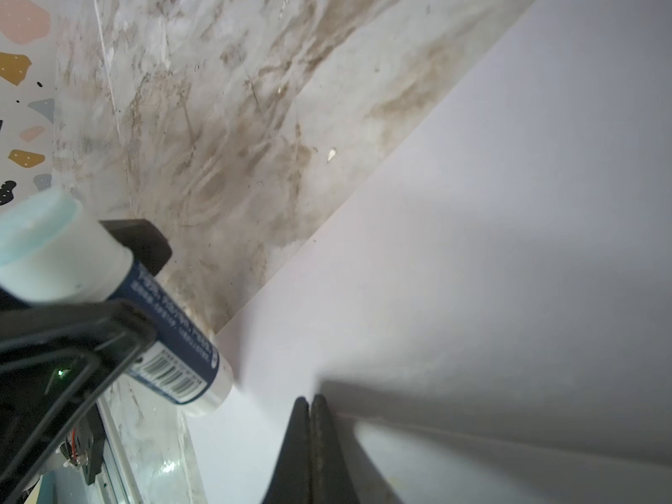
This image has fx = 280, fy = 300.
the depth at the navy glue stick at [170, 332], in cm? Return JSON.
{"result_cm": 8.6}
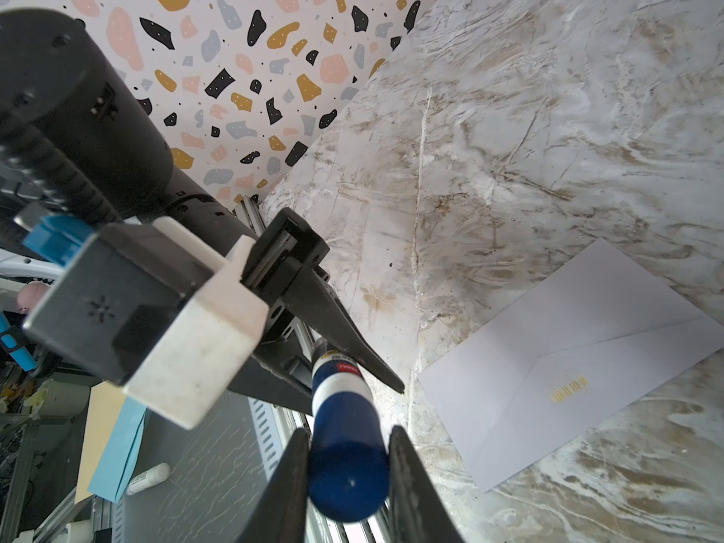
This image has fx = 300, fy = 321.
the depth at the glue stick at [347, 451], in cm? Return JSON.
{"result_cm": 8.2}
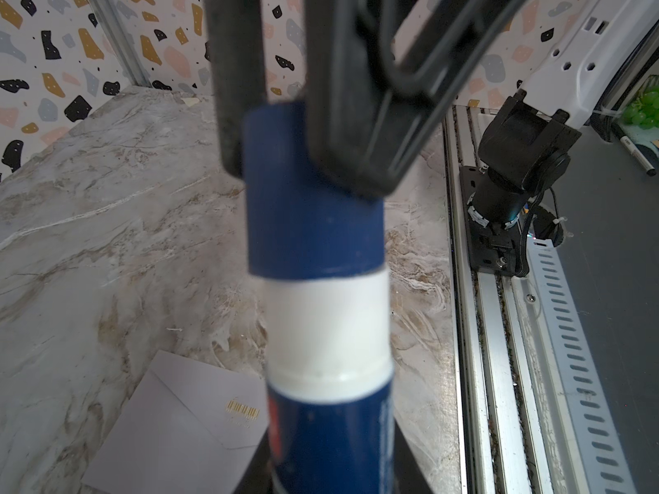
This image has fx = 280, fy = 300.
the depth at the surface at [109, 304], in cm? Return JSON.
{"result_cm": 33.1}
